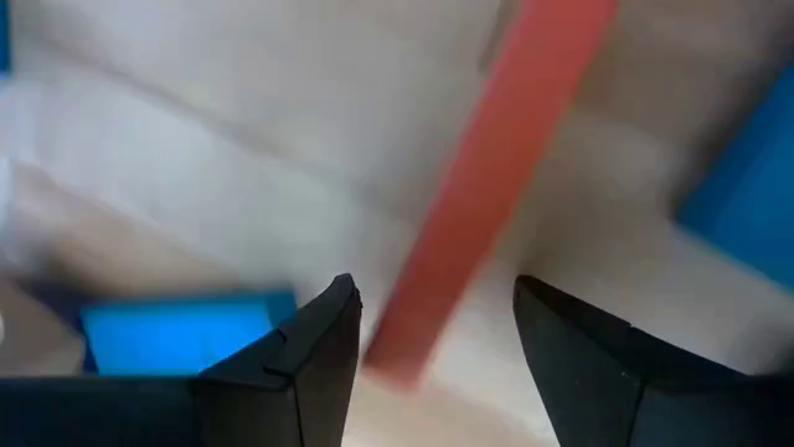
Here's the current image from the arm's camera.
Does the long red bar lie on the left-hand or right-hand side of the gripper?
Confirmed: right.
